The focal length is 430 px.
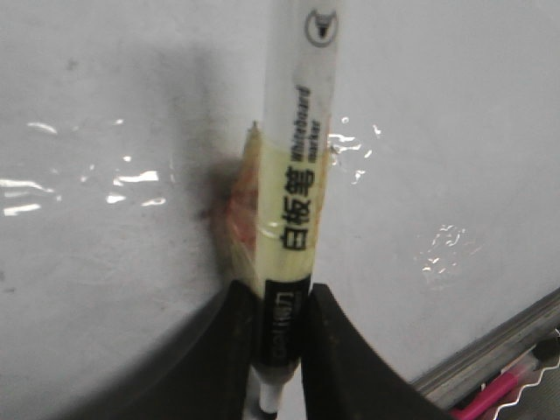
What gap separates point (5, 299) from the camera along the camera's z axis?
8.4 cm

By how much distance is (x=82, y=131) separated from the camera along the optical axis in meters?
0.09

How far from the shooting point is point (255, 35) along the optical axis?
11.1cm

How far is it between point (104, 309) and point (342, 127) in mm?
83

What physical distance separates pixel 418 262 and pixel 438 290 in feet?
0.07

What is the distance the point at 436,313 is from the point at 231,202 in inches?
4.46

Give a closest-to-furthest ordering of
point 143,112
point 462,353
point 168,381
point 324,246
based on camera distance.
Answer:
point 168,381, point 143,112, point 324,246, point 462,353

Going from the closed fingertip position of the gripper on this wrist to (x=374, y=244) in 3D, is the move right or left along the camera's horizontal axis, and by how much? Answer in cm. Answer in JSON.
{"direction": "right", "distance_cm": 3.3}

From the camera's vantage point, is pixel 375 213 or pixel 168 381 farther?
pixel 375 213

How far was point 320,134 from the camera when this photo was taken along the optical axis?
84 millimetres

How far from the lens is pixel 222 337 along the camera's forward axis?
0.09 meters

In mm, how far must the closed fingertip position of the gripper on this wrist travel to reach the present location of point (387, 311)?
57

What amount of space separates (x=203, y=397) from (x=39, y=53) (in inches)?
2.72

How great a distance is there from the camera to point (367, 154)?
5.58 inches

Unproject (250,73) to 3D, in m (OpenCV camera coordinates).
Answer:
(-0.008, -0.030, 0.111)

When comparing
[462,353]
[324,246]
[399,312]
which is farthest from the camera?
[462,353]

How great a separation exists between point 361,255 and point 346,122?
45mm

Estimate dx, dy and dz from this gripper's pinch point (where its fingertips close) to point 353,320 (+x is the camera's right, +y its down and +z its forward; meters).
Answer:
(0.025, 0.010, 0.029)

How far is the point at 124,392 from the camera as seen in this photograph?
0.328ft

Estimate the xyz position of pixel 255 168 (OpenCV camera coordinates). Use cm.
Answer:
(-0.6, -0.6, 10.0)

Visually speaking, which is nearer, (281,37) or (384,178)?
(281,37)

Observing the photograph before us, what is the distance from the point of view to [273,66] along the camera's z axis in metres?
0.08

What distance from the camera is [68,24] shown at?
8.6 centimetres

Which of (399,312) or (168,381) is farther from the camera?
(399,312)

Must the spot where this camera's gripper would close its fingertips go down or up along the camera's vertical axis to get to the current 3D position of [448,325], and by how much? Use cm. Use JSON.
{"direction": "down", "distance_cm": 2.4}

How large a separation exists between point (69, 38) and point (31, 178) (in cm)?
2.8

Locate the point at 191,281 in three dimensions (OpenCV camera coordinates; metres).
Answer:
(-0.022, 0.022, 0.107)
